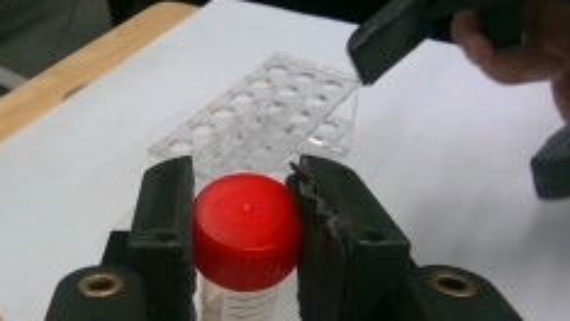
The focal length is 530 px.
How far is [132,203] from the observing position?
16.04 inches

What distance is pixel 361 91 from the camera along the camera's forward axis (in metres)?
0.542

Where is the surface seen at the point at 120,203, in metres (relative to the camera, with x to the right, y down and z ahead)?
(-0.132, 0.034, 0.407)

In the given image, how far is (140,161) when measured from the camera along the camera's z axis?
44.8 cm

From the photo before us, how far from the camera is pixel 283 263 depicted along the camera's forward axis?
8.8 cm

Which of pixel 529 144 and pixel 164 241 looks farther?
pixel 529 144

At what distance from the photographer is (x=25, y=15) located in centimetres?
212.5

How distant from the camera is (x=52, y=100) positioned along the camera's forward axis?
1.817 feet

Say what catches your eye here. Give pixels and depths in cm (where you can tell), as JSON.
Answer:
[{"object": "red cap", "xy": [244, 229], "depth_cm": 8.4}, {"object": "clear rack", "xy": [264, 117]}]

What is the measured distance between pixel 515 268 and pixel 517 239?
28mm

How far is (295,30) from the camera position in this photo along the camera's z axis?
63.8cm

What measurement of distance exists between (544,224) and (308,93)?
0.191m

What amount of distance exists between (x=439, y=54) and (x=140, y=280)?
22.56 inches

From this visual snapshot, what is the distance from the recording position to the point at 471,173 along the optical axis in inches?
17.69

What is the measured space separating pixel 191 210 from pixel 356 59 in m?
0.178

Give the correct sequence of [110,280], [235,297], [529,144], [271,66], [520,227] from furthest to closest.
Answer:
[529,144] > [271,66] > [520,227] > [235,297] > [110,280]

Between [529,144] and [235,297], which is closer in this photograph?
[235,297]

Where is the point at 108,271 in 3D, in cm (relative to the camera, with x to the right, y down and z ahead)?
(-2.4, 1.5, 6.7)
